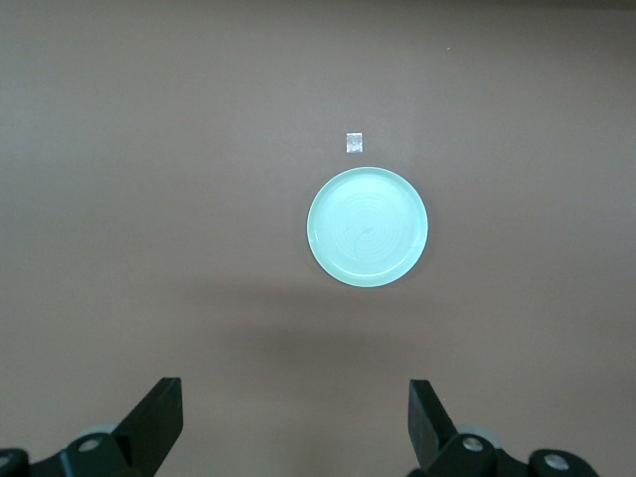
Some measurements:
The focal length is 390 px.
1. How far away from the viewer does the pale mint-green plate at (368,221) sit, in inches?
23.8 inches
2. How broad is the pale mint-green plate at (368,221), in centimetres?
18.6 centimetres
